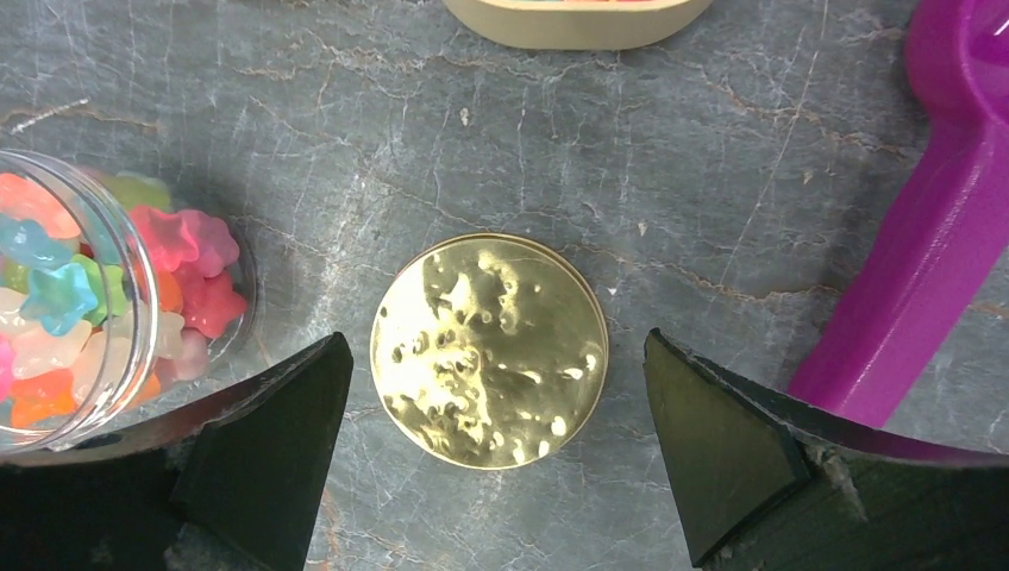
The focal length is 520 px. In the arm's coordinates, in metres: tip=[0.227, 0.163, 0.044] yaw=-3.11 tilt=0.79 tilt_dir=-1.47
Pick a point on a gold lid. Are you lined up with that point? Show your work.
Gold lid: pixel (488, 332)
Going straight down, the gripper lands at: (502, 328)
Gap right in the picture ~ -0.005 m
Gap up in the picture ~ -0.001 m
Picture right, in the arm's axes = (cos(yaw), sin(yaw)) = (cos(-3.11), sin(-3.11)) = (-1.000, -0.032)
Picture up, in the arm's axes = (-sin(yaw), cos(yaw)) = (0.032, -1.000)
Move = gap right * picture right + gap up * picture up = -0.005 * (-1.000, -0.032) + (-0.001) * (0.032, -1.000) = (0.005, 0.001) m
Goal = tip + move = (0.227, 0.163) + (0.005, 0.001) = (0.232, 0.164) m
Length of the move = sqrt(0.005**2 + 0.001**2) = 0.005 m
Lined up (within 0.02 m)? 0.005 < 0.02, so yes
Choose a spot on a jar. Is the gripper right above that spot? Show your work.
Jar: pixel (127, 284)
Going straight down, the gripper lands at: (502, 328)
Gap right in the picture ~ -0.100 m
Gap up in the picture ~ 0.019 m
Picture right, in the arm's axes = (cos(yaw), sin(yaw)) = (cos(-3.11), sin(-3.11)) = (-1.000, -0.032)
Picture up, in the arm's axes = (-sin(yaw), cos(yaw)) = (0.032, -1.000)
Move = gap right * picture right + gap up * picture up = -0.100 * (-1.000, -0.032) + 0.019 * (0.032, -1.000) = (0.101, -0.016) m
Goal = tip + move = (0.227, 0.163) + (0.101, -0.016) = (0.328, 0.147) m
Length of the move = sqrt(0.101**2 + (-0.016)**2) = 0.102 m
Lined up (within 0.02 m)? 0.102 >= 0.02, so no
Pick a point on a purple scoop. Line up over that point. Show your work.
Purple scoop: pixel (944, 231)
Going straight down, the gripper lands at: (502, 328)
Gap right in the picture ~ 0.120 m
Gap up in the picture ~ 0.033 m
Picture right, in the arm's axes = (cos(yaw), sin(yaw)) = (cos(-3.11), sin(-3.11)) = (-1.000, -0.032)
Picture up, in the arm's axes = (-sin(yaw), cos(yaw)) = (0.032, -1.000)
Move = gap right * picture right + gap up * picture up = 0.120 * (-1.000, -0.032) + 0.033 * (0.032, -1.000) = (-0.119, -0.037) m
Goal = tip + move = (0.227, 0.163) + (-0.119, -0.037) = (0.108, 0.126) m
Length of the move = sqrt((-0.119)**2 + (-0.037)**2) = 0.125 m
Lined up before the move (within 0.02 m)? 0.125 >= 0.02, so no
